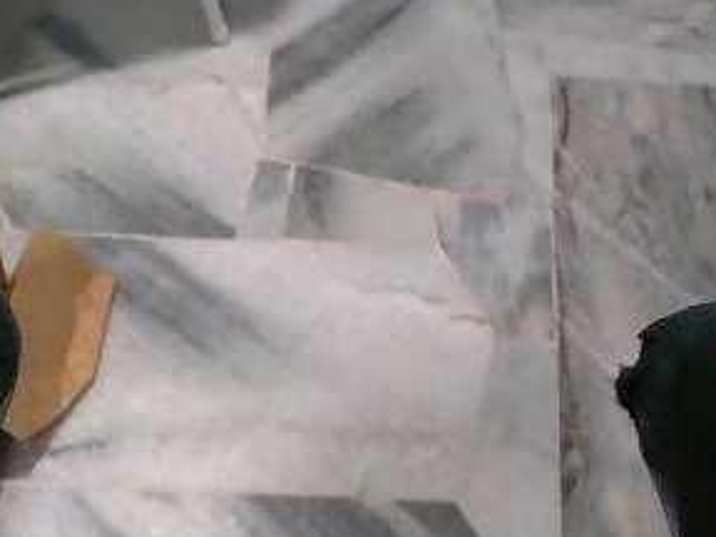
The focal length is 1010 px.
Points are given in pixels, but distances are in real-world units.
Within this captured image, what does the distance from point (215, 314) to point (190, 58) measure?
421mm

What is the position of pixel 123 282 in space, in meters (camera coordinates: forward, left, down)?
(1.057, 0.251, 0.015)

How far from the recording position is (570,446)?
987mm

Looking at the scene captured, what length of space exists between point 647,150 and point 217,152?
0.517 m

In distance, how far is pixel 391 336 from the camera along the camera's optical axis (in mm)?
1047

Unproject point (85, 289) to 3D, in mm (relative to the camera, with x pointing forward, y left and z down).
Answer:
(1018, 281, 22)

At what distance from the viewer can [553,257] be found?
1140 mm

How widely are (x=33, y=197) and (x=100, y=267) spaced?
13.7 centimetres

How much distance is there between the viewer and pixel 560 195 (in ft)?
3.955

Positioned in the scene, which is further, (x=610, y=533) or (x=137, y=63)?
(x=137, y=63)

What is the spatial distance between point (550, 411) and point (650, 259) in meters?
0.244

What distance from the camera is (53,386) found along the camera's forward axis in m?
0.937

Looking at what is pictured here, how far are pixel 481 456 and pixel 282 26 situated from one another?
0.678 meters

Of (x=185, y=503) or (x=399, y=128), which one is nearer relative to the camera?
(x=185, y=503)

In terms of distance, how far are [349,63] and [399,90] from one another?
0.081 metres

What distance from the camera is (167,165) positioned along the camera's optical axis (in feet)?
3.858

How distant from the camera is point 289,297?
3.500ft

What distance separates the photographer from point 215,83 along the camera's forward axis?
127.9 centimetres

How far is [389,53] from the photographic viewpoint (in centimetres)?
134.6

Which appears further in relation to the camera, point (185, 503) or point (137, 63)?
point (137, 63)

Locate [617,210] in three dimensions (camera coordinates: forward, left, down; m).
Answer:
(1.196, -0.292, -0.066)
